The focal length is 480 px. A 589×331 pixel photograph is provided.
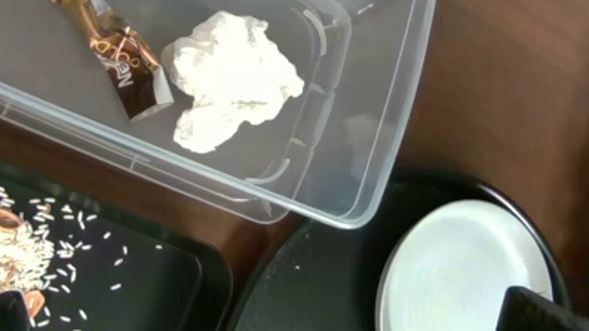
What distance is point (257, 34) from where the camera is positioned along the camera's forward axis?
0.320 meters

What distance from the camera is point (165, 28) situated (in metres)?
0.339

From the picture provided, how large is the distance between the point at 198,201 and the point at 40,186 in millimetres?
104

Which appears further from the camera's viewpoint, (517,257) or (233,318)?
(517,257)

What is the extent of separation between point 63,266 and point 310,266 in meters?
0.178

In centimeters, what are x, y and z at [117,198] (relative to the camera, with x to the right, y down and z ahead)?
(-12.0, 2.2, 32.1)

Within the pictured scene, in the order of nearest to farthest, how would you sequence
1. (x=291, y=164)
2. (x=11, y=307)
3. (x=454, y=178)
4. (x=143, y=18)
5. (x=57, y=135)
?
1. (x=11, y=307)
2. (x=57, y=135)
3. (x=143, y=18)
4. (x=291, y=164)
5. (x=454, y=178)

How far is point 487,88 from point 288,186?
9.44 inches

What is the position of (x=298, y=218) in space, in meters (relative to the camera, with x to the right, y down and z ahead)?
(0.003, 0.041, 0.375)

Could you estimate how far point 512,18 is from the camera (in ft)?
1.643

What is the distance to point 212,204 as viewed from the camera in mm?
347

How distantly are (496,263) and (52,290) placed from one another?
0.371m

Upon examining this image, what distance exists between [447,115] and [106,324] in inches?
13.18

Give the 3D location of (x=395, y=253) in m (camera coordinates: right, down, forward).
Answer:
(0.079, 0.069, 0.387)

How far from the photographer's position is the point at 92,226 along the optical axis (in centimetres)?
31.0

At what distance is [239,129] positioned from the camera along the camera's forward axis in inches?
14.08

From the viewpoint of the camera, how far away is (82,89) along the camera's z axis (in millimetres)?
312

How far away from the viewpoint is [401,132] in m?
0.295

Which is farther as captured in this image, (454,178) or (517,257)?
(517,257)

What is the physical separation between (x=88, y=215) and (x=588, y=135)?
1.674 ft

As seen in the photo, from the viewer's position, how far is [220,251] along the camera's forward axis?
350 mm

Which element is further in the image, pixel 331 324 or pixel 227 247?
pixel 331 324

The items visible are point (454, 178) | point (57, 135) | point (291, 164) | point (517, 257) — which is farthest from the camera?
point (517, 257)
